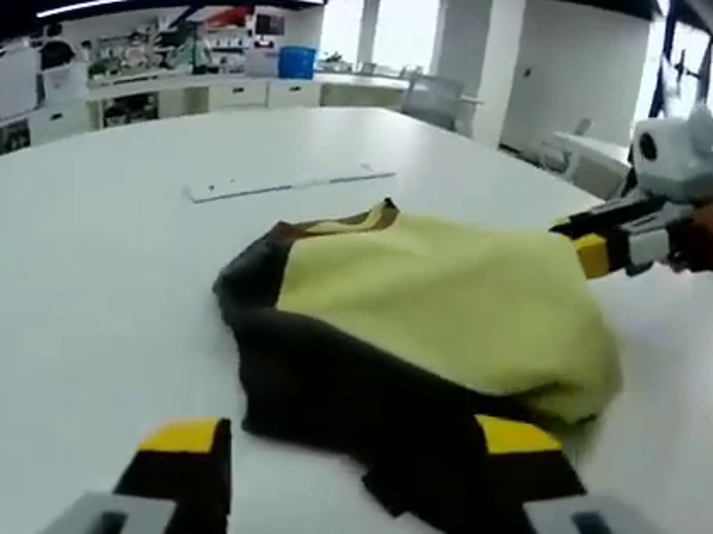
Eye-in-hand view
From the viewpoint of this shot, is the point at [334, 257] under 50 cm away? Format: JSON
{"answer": true}
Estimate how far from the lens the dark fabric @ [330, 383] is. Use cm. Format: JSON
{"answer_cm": 17.0}
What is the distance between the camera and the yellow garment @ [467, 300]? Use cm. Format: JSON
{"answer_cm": 18.2}
